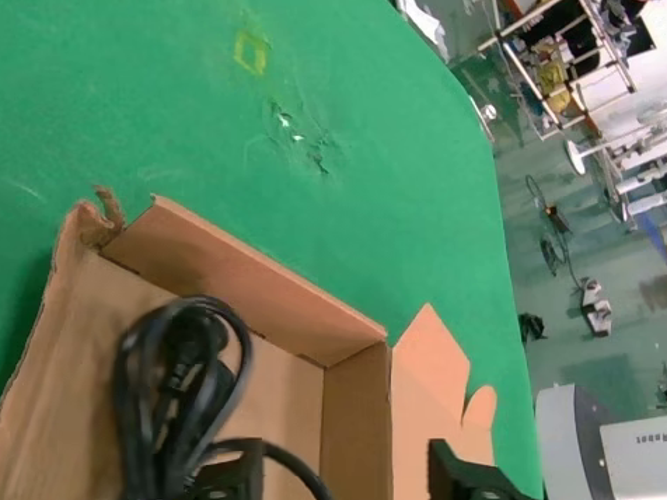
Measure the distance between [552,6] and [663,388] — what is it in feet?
10.31

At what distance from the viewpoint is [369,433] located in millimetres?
329

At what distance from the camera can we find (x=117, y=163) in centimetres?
30.5

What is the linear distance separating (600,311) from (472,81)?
69.58 inches

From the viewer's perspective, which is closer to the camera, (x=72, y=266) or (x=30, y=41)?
(x=72, y=266)

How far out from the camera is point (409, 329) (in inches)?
14.55

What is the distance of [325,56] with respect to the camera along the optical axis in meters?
0.54

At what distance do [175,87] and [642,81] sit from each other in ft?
18.79

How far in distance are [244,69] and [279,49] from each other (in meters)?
0.07

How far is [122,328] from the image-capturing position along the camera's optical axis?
0.27 m

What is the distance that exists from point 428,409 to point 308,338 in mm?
116

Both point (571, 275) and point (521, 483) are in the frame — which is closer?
point (521, 483)

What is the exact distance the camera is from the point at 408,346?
0.37 meters

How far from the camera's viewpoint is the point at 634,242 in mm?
5716

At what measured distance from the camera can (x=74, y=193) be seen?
10.94 inches

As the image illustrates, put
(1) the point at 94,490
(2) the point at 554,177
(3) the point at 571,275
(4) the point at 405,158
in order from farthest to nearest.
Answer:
1. (2) the point at 554,177
2. (3) the point at 571,275
3. (4) the point at 405,158
4. (1) the point at 94,490

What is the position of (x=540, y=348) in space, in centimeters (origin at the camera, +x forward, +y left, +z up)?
(290.1, -107.7, -51.4)

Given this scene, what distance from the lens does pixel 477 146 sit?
2.573 feet

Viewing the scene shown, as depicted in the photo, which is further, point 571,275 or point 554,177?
point 554,177

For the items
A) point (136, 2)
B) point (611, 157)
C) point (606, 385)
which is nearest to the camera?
point (136, 2)

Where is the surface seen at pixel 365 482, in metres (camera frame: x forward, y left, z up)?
(0.315, -0.018, -0.134)

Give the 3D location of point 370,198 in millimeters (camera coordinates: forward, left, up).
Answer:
(508, -34, 47)

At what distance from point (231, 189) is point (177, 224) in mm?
117
